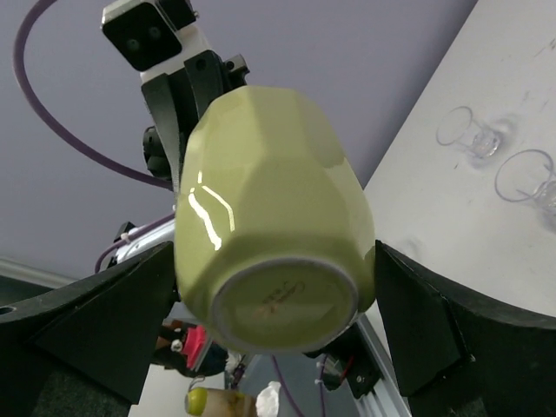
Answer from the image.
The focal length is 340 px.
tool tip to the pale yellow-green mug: 5.2 cm
